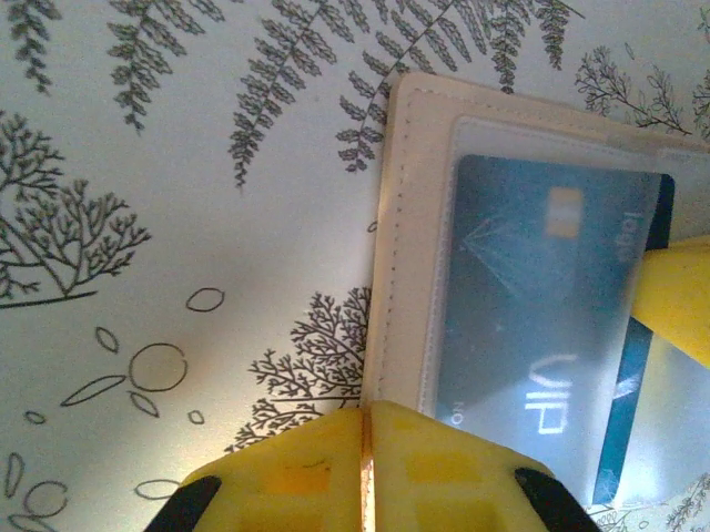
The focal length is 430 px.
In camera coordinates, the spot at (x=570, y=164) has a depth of 11.0 cm.
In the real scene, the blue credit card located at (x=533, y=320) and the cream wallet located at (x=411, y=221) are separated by 4.4 cm, point to point.
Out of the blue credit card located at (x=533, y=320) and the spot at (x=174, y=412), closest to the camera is the spot at (x=174, y=412).
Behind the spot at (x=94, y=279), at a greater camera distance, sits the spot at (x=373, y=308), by 2.4 cm.
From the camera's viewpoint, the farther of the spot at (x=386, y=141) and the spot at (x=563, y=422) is the spot at (x=563, y=422).
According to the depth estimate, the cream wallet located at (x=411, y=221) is 9.2 cm from the camera.
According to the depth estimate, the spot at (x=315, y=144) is 8.2 cm from the camera.
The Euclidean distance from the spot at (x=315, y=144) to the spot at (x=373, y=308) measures 3.5 cm.
